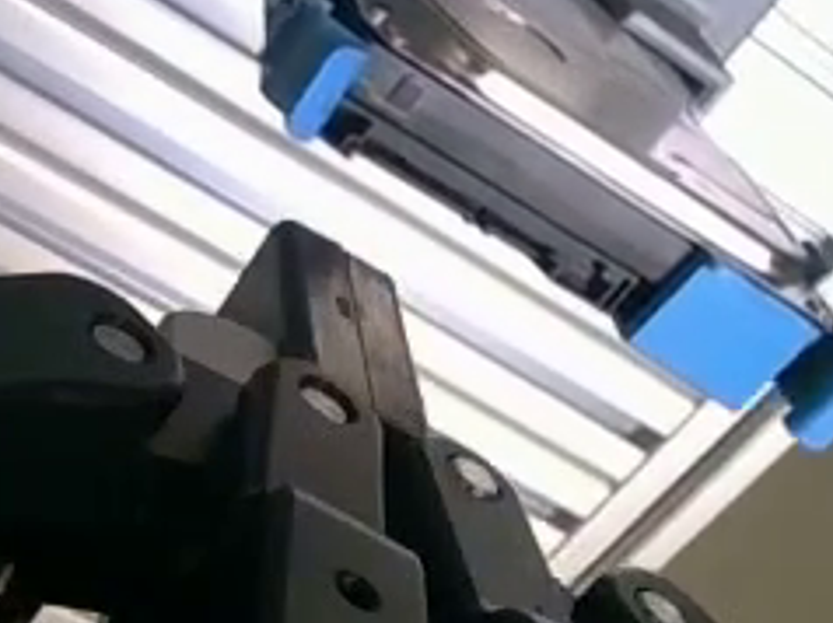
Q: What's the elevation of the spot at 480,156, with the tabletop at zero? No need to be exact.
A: Around 15 centimetres
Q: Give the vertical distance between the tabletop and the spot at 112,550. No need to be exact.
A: Around 27 centimetres
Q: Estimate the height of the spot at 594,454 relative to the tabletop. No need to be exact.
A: Around 0 centimetres
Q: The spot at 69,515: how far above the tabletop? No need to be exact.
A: Around 27 centimetres
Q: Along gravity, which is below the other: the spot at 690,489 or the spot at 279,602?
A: The spot at 690,489
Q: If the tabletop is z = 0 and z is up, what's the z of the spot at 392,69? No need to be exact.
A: Around 15 centimetres
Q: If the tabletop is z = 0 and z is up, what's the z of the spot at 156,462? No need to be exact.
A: Around 26 centimetres
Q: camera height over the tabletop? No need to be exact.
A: Around 35 centimetres
